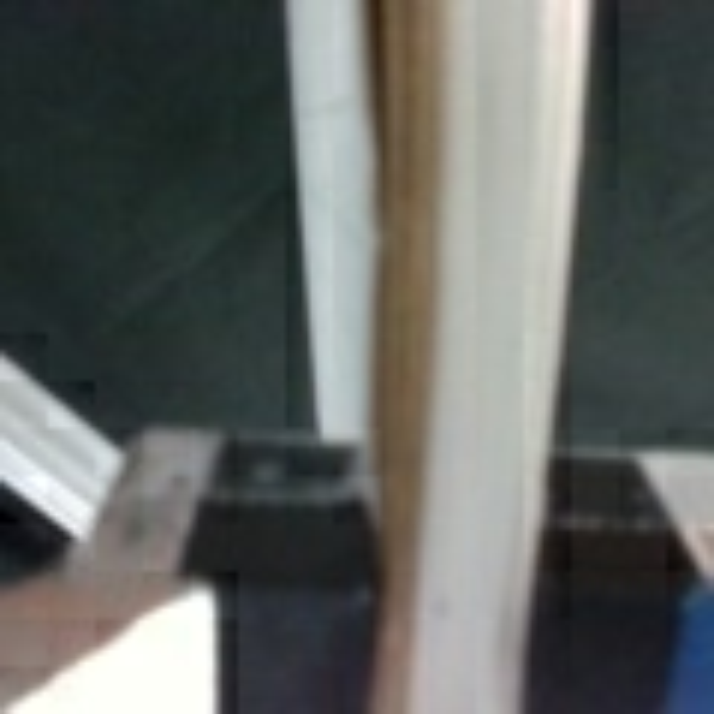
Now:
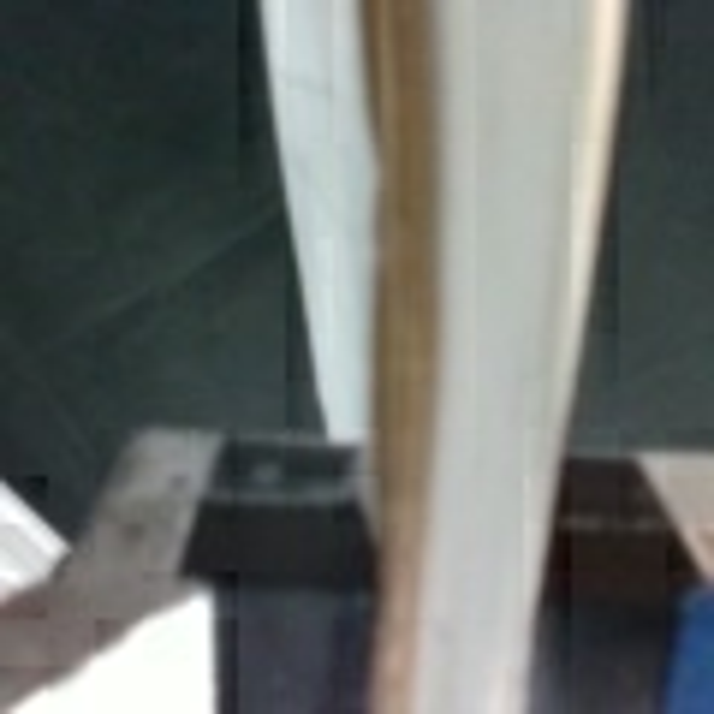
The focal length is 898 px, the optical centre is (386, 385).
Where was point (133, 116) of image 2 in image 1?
[150, 120]
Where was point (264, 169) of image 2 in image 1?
[262, 149]
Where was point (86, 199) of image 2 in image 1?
[117, 199]
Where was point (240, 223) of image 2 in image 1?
[248, 198]
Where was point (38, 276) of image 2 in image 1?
[84, 274]
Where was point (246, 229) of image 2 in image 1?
[253, 203]
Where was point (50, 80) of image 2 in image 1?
[79, 101]
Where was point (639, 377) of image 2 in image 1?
[599, 281]
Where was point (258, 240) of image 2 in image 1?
[264, 212]
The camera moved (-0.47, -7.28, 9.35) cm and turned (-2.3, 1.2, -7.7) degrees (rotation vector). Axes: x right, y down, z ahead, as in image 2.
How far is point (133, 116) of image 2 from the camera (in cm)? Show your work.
Same point in image 1: (150, 120)
Lens distortion: small
Without the rotation = (150, 120) rotated by (2.3, -1.2, 7.7) degrees = (167, 48)
Disparity in y = 48 - 116 = -68 px
Pixels from centre = 48 - 385 = -337 px
Depth = (focal length * move down - pixels from centre * move ahead) / disparity = (898 * (-7.28) - (-337) * 9.35) / (-68) = (-6537.44 - (-3150.95)) / (-68) = -3386.49 / (-68) = 49.8 cm
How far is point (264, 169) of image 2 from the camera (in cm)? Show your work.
Same point in image 1: (262, 149)
Lens distortion: small
Without the rotation = (262, 149) rotated by (2.3, -1.2, 7.7) degrees = (277, 93)
Disparity in y = 93 - 169 = -76 px
Pixels from centre = 93 - 385 = -292 px
Depth = (focal length * move down - pixels from centre * move ahead) / disparity = (898 * (-7.28) - (-292) * 9.35) / (-76) = (-6537.44 - (-2730.2)) / (-76) = -3807.24 / (-76) = 50.1 cm
